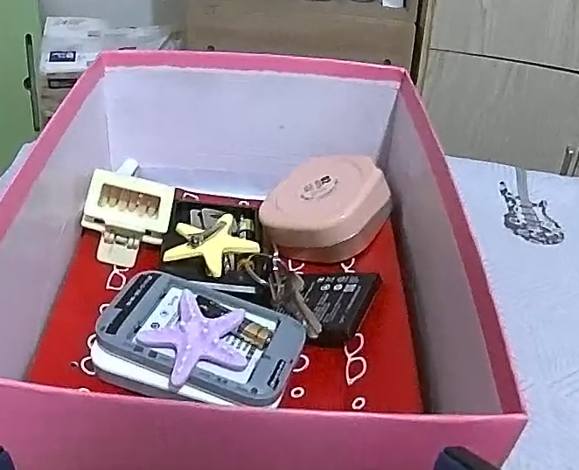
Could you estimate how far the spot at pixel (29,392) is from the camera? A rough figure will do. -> 8 inches
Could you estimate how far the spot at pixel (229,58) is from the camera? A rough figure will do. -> 17 inches
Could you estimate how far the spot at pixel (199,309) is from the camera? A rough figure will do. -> 13 inches
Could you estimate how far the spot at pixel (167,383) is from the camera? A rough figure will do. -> 12 inches
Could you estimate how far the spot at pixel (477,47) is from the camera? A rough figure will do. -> 49 inches
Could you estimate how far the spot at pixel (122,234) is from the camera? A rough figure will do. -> 16 inches
